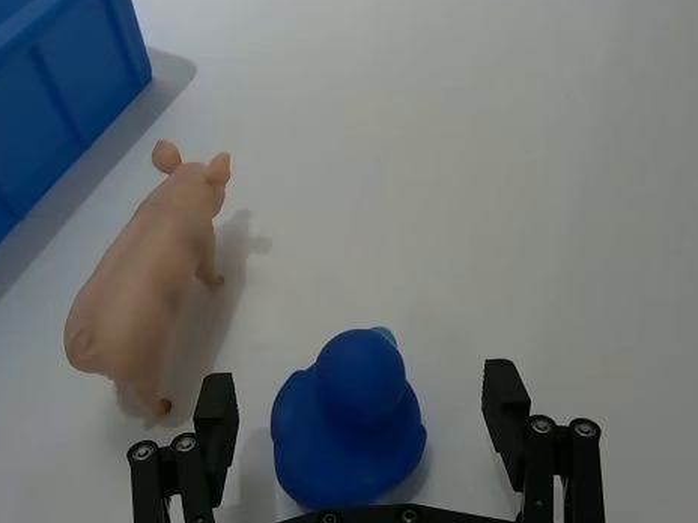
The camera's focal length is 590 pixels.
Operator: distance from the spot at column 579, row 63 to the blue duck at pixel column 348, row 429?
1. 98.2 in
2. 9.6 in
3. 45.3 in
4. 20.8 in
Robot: 2
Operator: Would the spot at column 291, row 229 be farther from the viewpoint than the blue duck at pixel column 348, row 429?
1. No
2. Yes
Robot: 2
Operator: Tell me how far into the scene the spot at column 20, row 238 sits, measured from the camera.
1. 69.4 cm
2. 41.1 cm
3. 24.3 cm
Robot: 3
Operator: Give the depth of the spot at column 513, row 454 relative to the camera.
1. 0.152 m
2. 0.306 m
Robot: 1
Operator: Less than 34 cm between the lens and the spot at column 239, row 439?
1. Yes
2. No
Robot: 1
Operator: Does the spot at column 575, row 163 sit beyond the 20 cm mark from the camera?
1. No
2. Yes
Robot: 2
